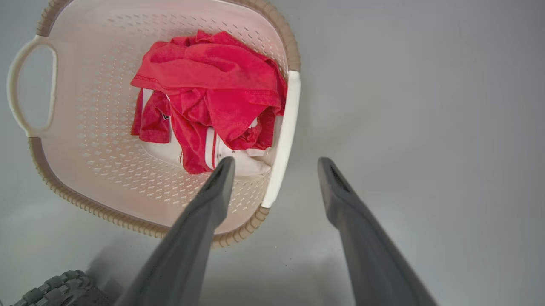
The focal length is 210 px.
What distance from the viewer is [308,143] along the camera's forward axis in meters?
0.335

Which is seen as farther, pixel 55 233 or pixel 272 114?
pixel 55 233

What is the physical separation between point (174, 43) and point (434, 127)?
0.386 m

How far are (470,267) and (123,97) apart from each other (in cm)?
61.2

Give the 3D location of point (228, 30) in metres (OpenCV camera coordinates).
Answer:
(-0.051, -0.148, 0.258)

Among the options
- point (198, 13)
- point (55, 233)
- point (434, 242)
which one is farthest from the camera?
point (55, 233)

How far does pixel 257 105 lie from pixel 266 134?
62 mm

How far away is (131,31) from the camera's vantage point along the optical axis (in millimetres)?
291

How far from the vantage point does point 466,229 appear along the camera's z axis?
295 millimetres

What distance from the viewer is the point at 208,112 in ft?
0.981

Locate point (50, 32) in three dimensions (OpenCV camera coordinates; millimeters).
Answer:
(-267, -143, 242)

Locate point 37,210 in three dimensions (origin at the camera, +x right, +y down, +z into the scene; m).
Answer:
(-0.502, 0.130, 0.431)

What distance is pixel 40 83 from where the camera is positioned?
44.0cm

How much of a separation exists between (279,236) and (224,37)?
31.6cm

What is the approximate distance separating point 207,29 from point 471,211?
44.7cm

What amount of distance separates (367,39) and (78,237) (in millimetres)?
658

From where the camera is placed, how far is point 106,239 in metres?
0.424

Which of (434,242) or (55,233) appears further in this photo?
(55,233)

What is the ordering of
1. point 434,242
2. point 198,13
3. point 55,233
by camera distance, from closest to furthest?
1. point 198,13
2. point 434,242
3. point 55,233

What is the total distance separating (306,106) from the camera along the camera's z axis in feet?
1.088

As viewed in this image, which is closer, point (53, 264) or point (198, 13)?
point (198, 13)

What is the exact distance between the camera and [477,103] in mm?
285

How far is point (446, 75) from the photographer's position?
0.291m
